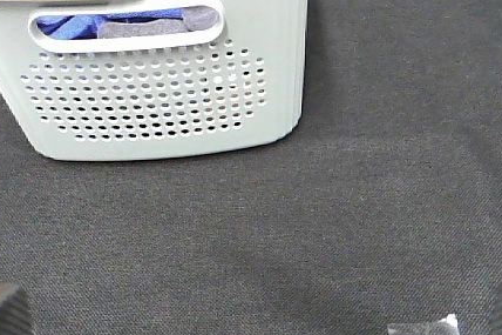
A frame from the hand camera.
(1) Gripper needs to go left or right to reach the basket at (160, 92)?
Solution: left
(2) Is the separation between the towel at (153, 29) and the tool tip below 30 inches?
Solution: yep
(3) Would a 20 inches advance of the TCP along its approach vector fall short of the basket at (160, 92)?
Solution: nope
